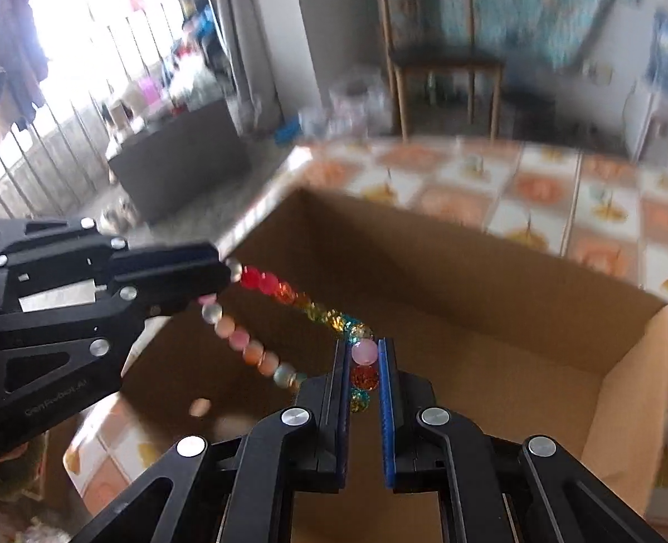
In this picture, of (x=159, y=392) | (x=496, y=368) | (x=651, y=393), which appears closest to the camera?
(x=651, y=393)

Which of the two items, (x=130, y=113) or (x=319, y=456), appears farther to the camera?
(x=130, y=113)

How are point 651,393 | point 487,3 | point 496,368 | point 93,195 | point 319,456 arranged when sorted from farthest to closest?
point 93,195
point 487,3
point 496,368
point 651,393
point 319,456

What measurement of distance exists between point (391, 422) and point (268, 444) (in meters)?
0.03

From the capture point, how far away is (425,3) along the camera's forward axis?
1205mm

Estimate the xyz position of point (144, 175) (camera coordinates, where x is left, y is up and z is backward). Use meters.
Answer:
(0.754, 0.368, -1.163)

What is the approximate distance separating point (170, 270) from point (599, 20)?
5.871ft

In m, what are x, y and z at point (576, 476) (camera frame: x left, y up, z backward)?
(-0.049, -0.044, -0.048)

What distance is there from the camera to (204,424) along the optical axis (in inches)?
8.34

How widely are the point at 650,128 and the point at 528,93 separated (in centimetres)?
63.8

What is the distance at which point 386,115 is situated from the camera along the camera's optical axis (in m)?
1.30

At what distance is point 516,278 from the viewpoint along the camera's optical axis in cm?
18.6

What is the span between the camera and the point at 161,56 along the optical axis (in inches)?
71.66

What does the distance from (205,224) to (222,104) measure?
473 millimetres

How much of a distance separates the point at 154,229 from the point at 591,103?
6.964 ft

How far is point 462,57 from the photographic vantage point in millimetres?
977

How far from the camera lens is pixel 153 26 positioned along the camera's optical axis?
167.1 cm

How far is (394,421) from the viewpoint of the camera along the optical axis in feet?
0.25

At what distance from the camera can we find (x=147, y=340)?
16.3cm

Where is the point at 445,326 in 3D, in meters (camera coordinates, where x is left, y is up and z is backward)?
(-0.085, -0.043, -0.251)

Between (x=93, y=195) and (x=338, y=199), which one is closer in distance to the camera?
(x=338, y=199)

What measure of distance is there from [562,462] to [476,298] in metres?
0.17

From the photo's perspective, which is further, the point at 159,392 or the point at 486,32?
the point at 486,32
